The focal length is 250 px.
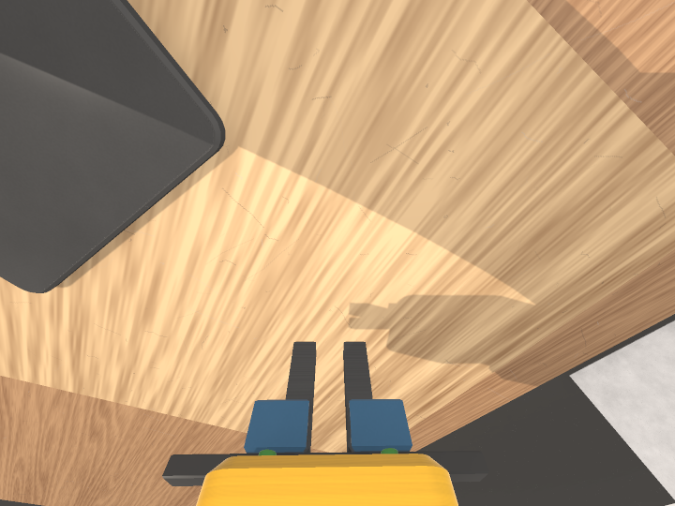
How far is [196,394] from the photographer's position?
20.0 centimetres

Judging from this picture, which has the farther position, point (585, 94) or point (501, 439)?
point (501, 439)

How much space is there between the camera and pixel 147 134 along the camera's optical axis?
94 mm

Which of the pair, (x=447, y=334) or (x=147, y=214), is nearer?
(x=147, y=214)

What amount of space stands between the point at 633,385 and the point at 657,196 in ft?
5.11

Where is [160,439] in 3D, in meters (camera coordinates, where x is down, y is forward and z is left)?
(0.180, 0.243, 0.170)

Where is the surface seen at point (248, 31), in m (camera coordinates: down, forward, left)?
(-0.075, 0.086, 0.030)

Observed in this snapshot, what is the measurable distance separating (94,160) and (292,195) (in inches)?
3.03

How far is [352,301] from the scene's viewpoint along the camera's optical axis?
0.494 feet

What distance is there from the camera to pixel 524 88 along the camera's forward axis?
0.10 metres

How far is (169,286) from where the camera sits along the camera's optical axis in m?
0.14

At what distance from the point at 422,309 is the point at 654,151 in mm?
124

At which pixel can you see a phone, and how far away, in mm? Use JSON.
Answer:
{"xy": [87, 132], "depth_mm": 94}

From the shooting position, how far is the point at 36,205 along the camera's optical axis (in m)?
0.11

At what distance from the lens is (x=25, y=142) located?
0.10m

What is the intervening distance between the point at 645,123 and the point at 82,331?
1.025 ft

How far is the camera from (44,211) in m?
0.11

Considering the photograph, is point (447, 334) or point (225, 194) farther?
point (447, 334)
